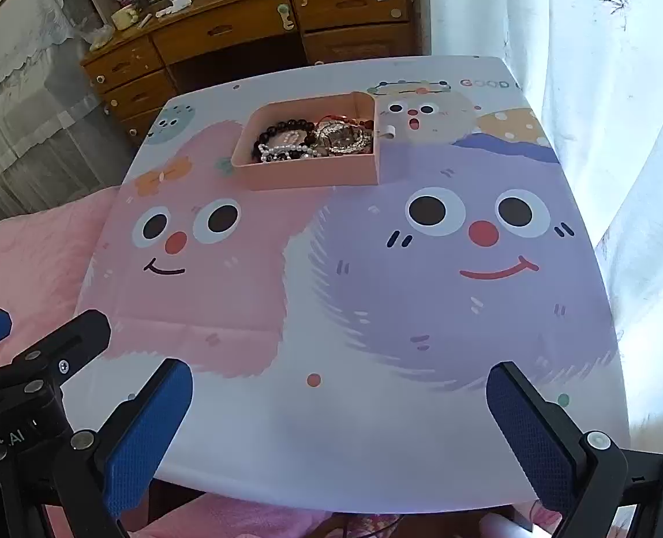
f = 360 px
Question: Depth-wise, the surface at (464, 510) or the surface at (161, 179): which comes first?
Answer: the surface at (464, 510)

Question: Report the depth value at the surface at (435, 174). Round it.
Answer: That's 40 cm.

Question: Tell me how far into the scene the surface at (156, 123) sits, measured from the camera. Round it.
Answer: Estimated at 60 cm.

